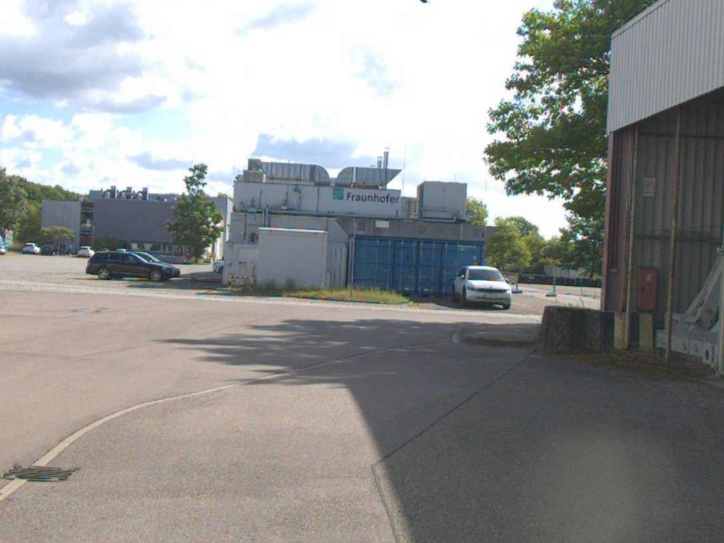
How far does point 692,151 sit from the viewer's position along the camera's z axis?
66.7 feet

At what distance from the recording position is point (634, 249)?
64.4 ft

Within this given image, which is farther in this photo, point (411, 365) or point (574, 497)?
point (411, 365)

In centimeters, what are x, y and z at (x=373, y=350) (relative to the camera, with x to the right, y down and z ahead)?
(20, 135, 1914)

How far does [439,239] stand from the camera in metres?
48.7

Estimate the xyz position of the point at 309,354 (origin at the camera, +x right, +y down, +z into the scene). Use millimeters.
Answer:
(-870, 1307, 17611)

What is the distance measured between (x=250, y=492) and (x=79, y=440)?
2.64m

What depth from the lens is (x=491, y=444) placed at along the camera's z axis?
9.17m

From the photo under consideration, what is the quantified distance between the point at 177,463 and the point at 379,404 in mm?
3962

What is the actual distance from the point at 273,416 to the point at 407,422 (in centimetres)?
136

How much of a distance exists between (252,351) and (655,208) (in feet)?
26.6

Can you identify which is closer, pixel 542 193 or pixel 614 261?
pixel 614 261

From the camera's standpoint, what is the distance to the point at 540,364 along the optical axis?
55.9 feet

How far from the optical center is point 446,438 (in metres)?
9.38

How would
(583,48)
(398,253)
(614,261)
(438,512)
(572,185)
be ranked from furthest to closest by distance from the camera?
(398,253) > (572,185) > (583,48) > (614,261) > (438,512)

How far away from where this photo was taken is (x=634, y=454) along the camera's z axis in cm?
898

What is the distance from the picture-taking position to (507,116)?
100ft

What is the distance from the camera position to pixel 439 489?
7307 millimetres

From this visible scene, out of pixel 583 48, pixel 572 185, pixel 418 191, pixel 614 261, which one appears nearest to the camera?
pixel 614 261

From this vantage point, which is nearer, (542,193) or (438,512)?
(438,512)

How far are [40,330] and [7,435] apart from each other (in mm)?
10250

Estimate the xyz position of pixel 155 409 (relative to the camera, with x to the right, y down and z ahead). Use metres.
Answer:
(-2.12, 1.36, 10.93)

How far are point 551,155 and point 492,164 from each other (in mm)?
2135
